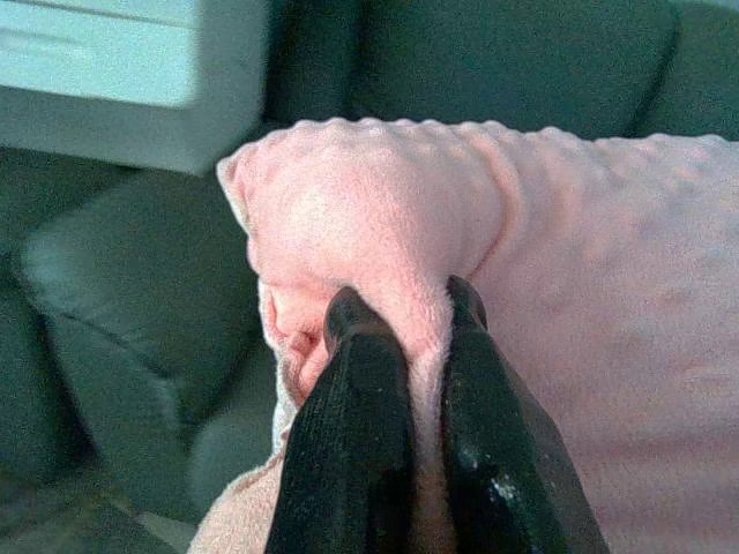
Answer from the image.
Q1. Now find how far the surface at (567, 468) is from the surface at (405, 179). I need it in mm.
A1. 61

Q2. How far does the camera sit from the surface at (382, 436) (mm)?
A2. 60

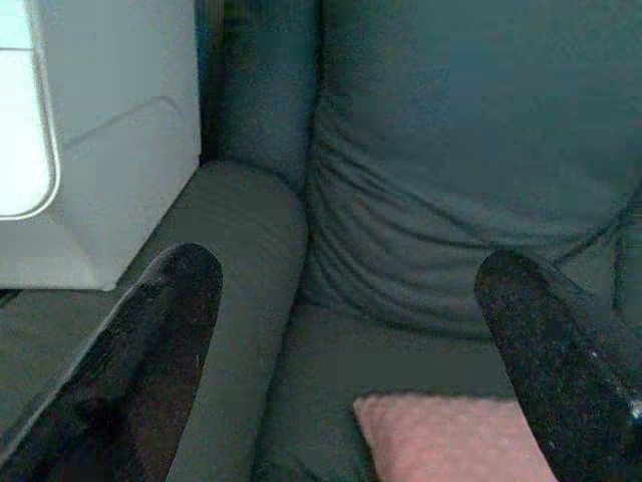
Q3. Now find how far the surface at (525, 164) is from the surface at (523, 108). I need it in mm.
A3. 67

Q4. How far does the camera sit from the surface at (21, 115) (mm)?
A4. 201

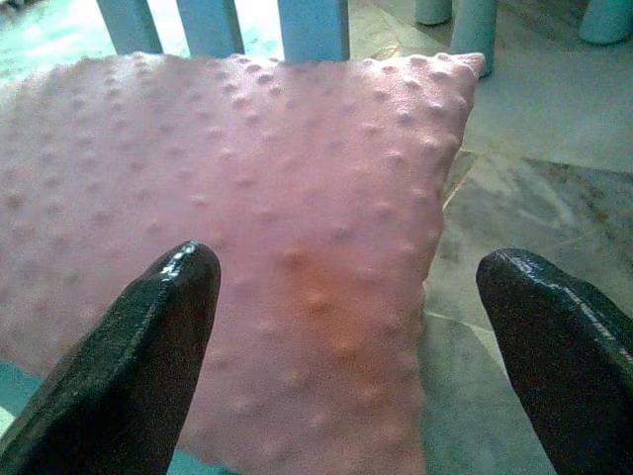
Q5. Now find how far the surface at (338, 332) is from the surface at (431, 215). I need it in mm.
A5. 60

Q6. How far does the camera sit from the surface at (313, 214) (mm)?
A6. 157

